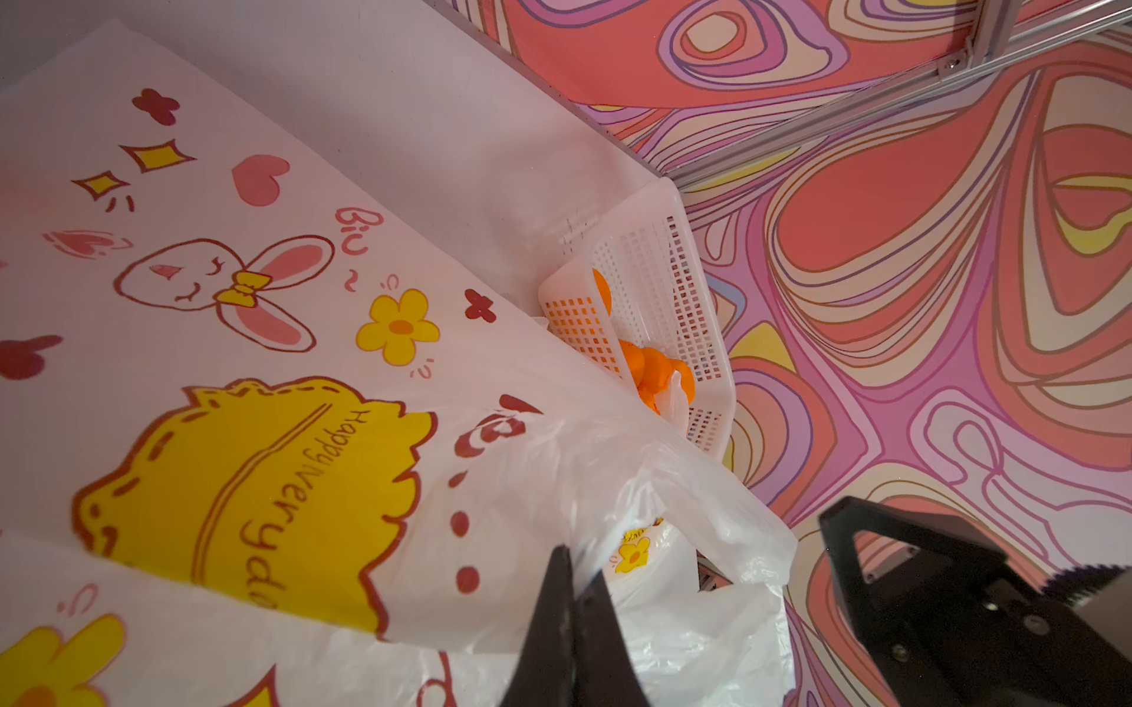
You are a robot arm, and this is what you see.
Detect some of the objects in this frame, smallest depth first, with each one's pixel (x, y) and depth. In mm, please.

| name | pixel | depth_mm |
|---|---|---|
| orange fruit | [634, 356] | 461 |
| orange fruit | [658, 369] | 506 |
| white plastic basket | [636, 276] | 599 |

